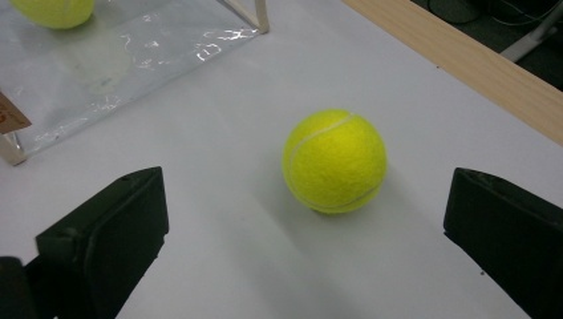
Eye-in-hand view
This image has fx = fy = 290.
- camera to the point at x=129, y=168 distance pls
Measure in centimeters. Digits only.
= 21.9
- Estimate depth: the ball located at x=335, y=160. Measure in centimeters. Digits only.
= 15.7
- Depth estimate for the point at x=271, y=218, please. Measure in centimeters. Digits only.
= 20.3
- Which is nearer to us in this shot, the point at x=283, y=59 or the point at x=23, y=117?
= point at x=23, y=117
